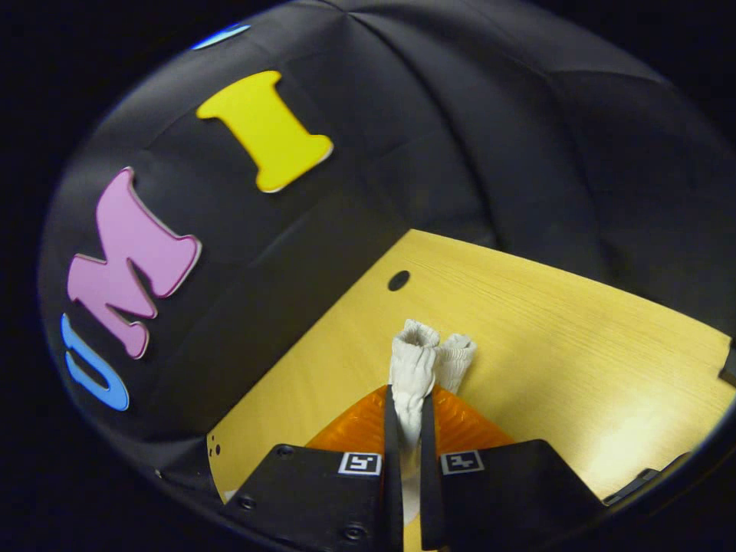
As for pixel 236,363 and pixel 331,120, the farther away is pixel 236,363.
The estimated depth of pixel 312,201 from the camera is 51 cm.
Looking through the camera, pixel 445,100 is about 44 cm away.
